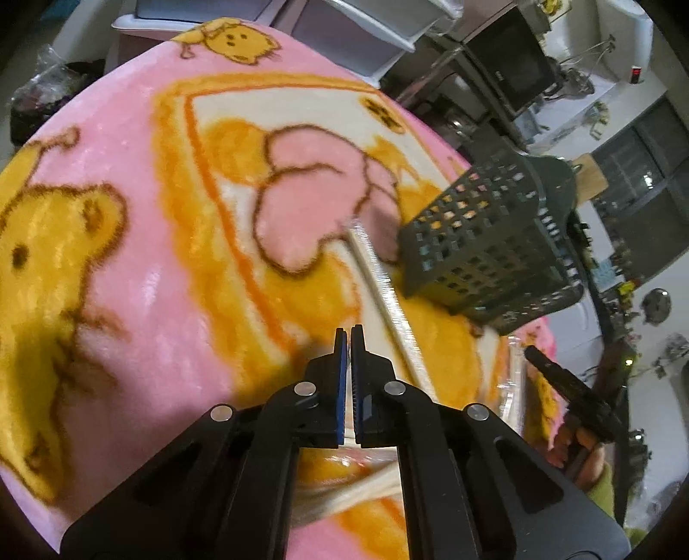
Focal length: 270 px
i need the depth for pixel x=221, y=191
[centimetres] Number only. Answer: 13.6
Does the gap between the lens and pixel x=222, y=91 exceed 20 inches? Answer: No.
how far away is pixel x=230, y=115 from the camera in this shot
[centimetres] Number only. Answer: 16.7
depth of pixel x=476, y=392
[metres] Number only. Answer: 0.193
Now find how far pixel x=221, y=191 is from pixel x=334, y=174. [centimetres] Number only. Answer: 9.9
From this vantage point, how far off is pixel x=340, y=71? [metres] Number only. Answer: 0.373
